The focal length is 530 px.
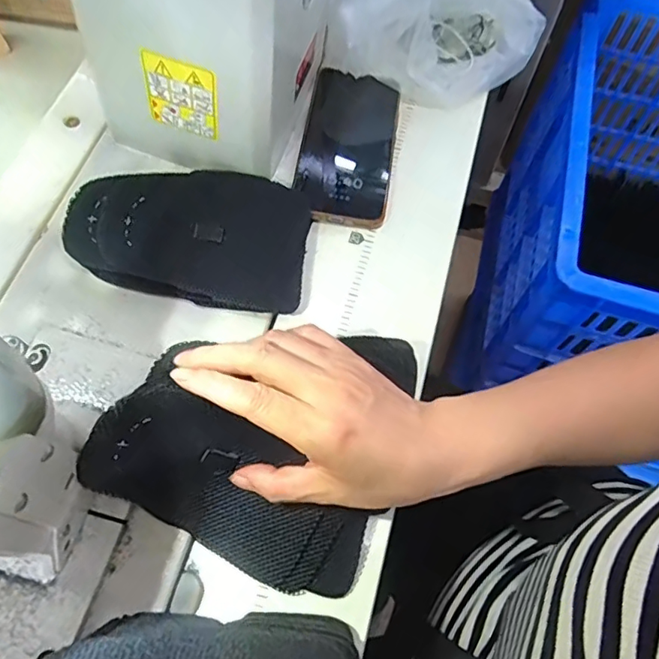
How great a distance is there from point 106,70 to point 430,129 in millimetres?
260

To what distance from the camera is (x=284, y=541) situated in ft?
1.038

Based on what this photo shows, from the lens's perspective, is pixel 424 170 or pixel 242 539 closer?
pixel 242 539

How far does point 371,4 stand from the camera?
1.451 ft

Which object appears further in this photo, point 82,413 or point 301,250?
point 301,250

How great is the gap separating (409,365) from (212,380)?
133mm

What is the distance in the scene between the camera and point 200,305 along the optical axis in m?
0.377

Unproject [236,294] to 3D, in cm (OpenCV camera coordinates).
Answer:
(-6.5, -2.4, 36.8)

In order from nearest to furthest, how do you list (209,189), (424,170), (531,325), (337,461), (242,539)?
(337,461), (242,539), (209,189), (424,170), (531,325)

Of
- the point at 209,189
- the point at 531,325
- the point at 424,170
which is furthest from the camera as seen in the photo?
the point at 531,325

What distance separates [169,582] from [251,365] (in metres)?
0.144

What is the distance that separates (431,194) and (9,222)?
1.062 feet

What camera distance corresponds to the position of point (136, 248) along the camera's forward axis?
1.201 feet

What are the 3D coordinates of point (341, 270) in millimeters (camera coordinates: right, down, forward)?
(9, -45, 405)

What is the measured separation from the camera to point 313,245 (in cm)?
41.3

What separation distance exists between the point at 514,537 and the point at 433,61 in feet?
1.296

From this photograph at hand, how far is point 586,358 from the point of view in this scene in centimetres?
35.5

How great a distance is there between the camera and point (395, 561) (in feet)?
1.496

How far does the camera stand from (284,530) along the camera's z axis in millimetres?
317

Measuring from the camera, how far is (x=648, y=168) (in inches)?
33.95

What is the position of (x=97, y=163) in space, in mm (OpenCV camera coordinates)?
(-180, -128, 411)

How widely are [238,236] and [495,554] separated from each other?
0.304 metres

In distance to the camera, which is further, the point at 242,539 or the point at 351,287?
the point at 351,287
